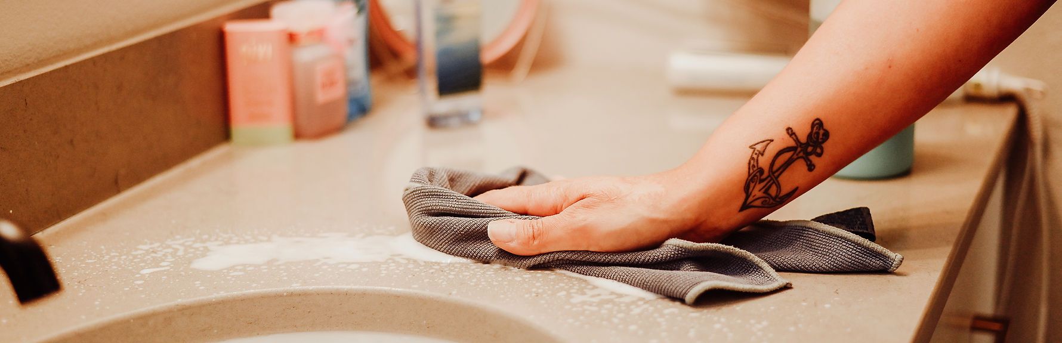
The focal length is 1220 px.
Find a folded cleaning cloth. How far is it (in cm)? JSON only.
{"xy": [653, 265], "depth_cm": 88.8}
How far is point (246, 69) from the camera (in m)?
1.202
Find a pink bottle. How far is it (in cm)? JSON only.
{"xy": [258, 82], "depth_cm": 120.4}
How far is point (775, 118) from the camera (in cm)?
90.6
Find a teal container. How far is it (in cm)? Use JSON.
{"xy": [885, 158], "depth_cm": 107.7}
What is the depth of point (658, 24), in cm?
154.3
